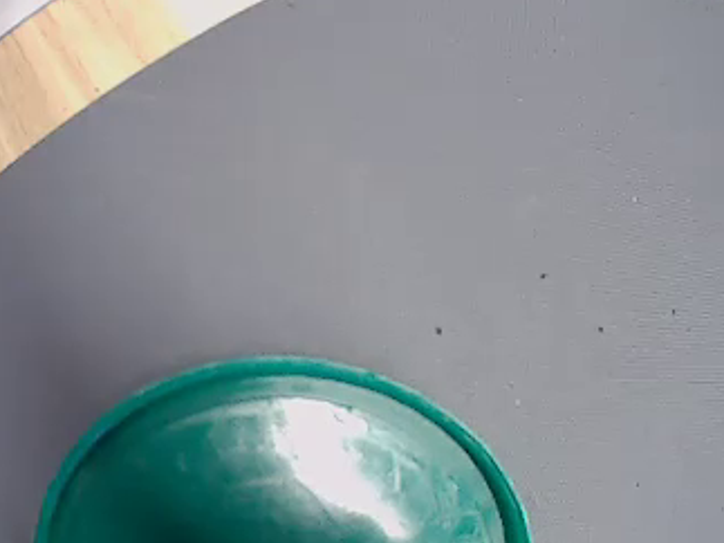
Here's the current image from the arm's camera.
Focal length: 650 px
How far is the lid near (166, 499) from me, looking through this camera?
9 cm
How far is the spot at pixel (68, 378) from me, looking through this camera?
10 cm
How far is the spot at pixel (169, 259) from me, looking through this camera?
10 cm
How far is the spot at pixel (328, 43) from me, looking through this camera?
11 cm
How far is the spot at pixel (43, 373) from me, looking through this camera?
10 cm
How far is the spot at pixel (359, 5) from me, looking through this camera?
12 cm
